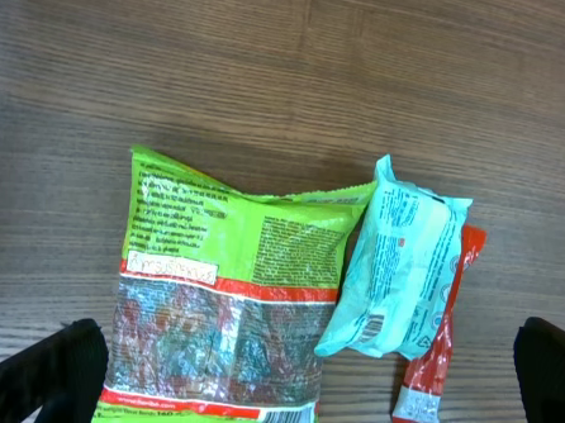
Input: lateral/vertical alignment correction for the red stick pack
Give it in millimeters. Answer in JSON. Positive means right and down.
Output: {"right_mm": 78, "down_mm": 164}
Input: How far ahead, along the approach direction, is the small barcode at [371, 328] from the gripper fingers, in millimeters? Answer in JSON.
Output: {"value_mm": 115}
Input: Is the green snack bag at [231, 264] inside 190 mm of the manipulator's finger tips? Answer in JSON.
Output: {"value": true}
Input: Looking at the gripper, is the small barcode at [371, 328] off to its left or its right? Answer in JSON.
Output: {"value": "right"}
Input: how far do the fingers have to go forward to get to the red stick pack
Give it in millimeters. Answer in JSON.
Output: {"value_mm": 129}
